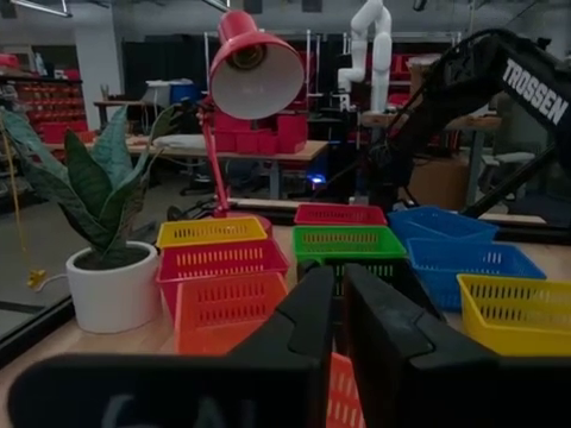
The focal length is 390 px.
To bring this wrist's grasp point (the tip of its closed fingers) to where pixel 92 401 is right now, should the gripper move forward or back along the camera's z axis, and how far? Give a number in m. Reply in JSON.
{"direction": "back", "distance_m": 0.074}

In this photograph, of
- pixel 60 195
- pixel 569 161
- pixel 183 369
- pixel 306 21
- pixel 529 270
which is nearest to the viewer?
pixel 183 369

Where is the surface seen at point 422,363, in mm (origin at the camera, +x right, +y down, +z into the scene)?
(21, 22, 56)

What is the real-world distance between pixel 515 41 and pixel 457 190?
188.8 centimetres

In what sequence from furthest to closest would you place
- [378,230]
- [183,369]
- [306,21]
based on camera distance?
[306,21]
[378,230]
[183,369]

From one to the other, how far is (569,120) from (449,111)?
0.22m

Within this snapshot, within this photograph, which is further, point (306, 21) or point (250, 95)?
point (306, 21)

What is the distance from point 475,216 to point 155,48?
4525mm

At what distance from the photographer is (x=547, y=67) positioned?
0.34 metres

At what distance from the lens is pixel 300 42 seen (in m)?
4.08

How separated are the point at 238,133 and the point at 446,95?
1.61m

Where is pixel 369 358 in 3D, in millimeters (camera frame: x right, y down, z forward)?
(18, 31, 80)

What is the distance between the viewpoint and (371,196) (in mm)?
766

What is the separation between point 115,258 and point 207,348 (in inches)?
6.01

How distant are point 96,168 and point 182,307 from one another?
174 millimetres

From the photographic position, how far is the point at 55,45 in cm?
450.5

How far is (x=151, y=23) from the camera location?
4.41 m

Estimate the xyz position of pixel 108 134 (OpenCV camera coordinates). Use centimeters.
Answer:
(-19.9, -9.0, 44.9)

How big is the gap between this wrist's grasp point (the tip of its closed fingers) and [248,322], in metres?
0.36

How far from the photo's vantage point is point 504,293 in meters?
0.43

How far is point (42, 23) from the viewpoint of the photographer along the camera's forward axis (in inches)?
174.23

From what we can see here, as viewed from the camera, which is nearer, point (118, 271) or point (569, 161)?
point (569, 161)

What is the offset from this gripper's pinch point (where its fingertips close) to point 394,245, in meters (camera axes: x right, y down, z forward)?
(0.151, 0.028, 0.475)

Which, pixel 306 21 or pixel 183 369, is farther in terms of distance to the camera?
pixel 306 21

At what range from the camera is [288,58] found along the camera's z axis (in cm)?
56.0

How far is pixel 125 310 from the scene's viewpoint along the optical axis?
451mm

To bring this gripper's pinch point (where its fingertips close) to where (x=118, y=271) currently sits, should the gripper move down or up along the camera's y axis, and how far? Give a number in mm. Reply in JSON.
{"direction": "down", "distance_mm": 43}
